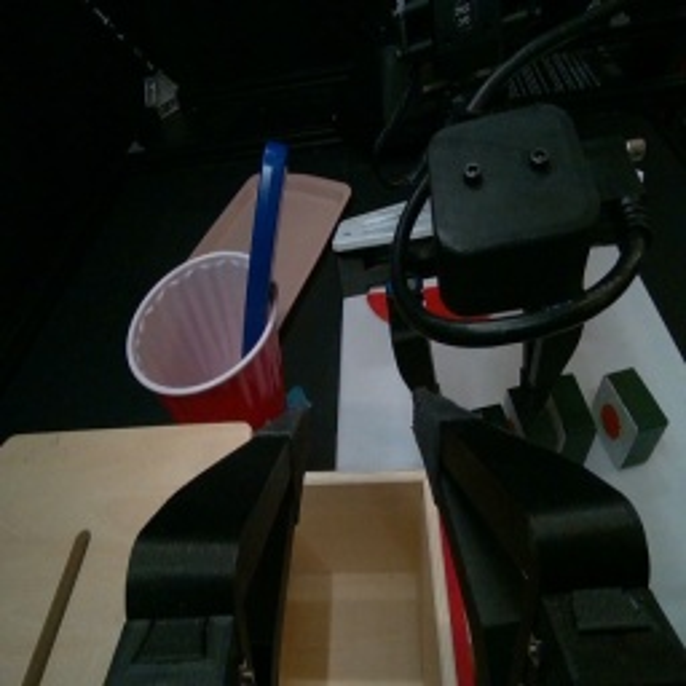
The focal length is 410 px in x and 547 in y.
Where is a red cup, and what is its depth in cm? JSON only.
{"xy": [183, 341], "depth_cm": 29.0}
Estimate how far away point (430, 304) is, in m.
0.37
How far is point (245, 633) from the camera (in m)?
0.08
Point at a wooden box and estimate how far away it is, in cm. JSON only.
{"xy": [368, 601], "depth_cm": 24.1}
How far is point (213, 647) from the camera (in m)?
0.07
